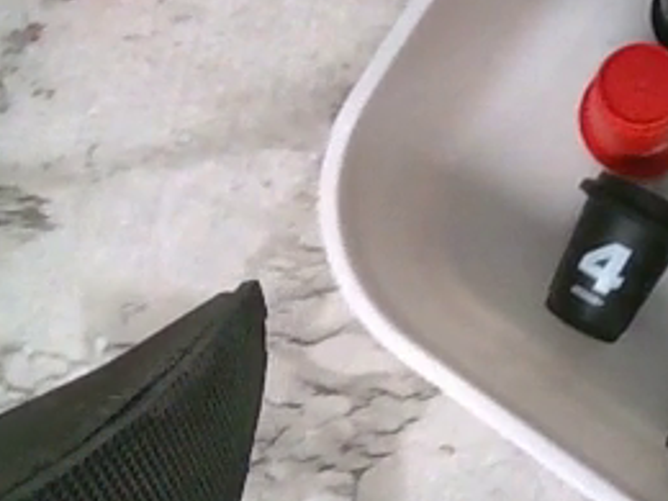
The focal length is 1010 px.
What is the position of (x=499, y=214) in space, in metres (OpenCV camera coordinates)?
(0.051, -0.011, 0.309)

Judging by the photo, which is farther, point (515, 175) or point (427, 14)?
point (515, 175)

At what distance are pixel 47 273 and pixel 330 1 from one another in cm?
13.3

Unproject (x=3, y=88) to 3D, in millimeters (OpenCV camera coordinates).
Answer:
(-115, -58, 377)

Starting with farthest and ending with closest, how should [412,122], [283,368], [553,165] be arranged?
[283,368]
[553,165]
[412,122]

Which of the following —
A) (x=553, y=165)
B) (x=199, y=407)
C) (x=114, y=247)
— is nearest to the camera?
(x=199, y=407)

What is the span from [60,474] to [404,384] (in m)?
0.24

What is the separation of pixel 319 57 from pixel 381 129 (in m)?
0.07

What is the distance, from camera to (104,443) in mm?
94

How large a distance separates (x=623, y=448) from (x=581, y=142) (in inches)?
3.70

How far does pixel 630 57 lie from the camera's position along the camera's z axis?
10.18 inches

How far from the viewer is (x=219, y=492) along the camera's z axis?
0.13 meters

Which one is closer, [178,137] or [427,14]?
[427,14]

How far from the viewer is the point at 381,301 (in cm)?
25.9

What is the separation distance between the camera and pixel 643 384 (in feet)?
0.95

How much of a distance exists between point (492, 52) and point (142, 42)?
12.8 cm

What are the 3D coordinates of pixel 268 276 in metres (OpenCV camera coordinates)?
(-0.020, 0.008, 0.337)

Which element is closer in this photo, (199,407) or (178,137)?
(199,407)

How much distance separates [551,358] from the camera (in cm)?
30.0

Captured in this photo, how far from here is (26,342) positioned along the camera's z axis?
1.193ft

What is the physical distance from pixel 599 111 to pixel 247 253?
5.13 inches

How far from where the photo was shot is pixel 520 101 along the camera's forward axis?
31.0cm

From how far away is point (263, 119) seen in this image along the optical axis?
343 mm
